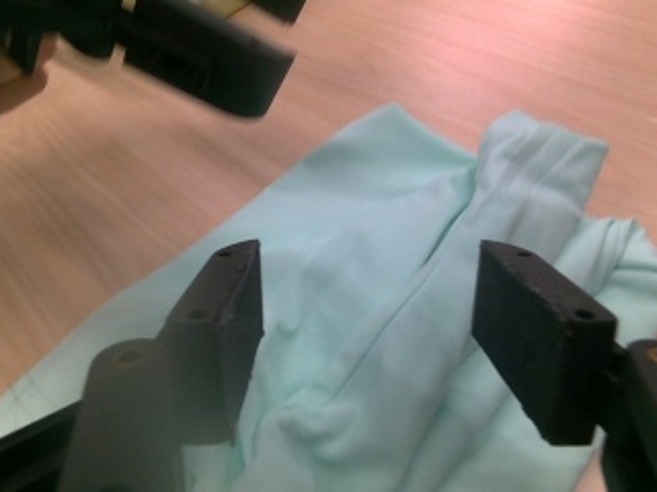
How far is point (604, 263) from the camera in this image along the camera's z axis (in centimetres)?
14.9

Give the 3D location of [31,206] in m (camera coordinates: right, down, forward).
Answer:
(-0.150, -0.020, 0.225)

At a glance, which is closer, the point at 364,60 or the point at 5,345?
the point at 5,345

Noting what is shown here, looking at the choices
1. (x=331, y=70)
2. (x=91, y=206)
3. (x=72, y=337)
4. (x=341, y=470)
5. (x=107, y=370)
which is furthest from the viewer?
(x=331, y=70)

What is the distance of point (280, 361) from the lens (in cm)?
15.2

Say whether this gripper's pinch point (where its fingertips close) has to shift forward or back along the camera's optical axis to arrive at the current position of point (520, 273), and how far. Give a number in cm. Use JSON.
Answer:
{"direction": "back", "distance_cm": 3.3}

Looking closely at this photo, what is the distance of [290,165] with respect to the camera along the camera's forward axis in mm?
219

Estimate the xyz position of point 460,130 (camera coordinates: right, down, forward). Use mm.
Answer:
(65, -57, 218)

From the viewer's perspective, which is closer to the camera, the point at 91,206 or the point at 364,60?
the point at 91,206

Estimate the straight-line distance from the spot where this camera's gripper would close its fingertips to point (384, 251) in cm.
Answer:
5.7

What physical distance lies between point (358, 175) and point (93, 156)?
0.150m

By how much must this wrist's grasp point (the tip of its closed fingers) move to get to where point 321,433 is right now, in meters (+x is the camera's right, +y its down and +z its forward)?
(-0.011, 0.047, 0.014)

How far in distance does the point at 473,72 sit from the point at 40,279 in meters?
0.239

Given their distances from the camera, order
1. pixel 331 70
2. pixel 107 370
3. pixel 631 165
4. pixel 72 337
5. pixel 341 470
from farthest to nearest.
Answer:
pixel 331 70 → pixel 631 165 → pixel 72 337 → pixel 341 470 → pixel 107 370

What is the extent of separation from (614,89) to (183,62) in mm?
212

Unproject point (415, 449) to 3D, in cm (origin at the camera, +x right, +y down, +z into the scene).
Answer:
(2.5, 5.8, 12.6)

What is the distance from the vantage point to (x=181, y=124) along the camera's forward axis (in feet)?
0.828

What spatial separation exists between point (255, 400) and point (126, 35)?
0.111 meters

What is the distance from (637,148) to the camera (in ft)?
0.640

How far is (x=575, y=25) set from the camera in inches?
10.25

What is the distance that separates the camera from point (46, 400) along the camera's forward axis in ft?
0.437

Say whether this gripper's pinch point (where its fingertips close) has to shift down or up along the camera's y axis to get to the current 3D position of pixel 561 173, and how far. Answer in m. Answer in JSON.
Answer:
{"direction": "up", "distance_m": 0.030}

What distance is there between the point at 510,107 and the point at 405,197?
0.283ft

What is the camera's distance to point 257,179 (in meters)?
0.216

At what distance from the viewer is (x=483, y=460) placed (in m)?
0.127

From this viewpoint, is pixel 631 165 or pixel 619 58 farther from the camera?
pixel 619 58

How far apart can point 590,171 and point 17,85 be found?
0.209 meters
